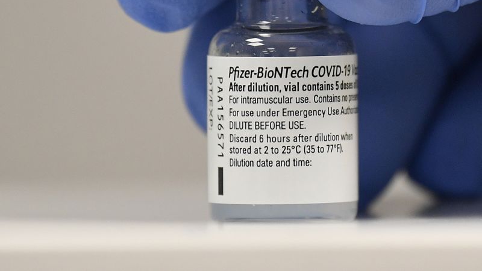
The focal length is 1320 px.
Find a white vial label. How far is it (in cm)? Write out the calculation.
Pixel: (282, 129)
Edge pixels: (208, 126), (358, 133)
Size in pixels = √((358 - 208)² + (133 - 126)²) = 150 px
Actual size ≈ 1.6 cm
Distance from the camera = focal length · actual size / size in pixels = 1320 · 1.6 / 150 = 14.1 cm
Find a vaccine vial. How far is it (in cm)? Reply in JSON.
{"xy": [278, 87], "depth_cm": 14.2}
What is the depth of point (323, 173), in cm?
14.3
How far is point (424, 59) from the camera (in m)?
0.174
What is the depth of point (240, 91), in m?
0.143
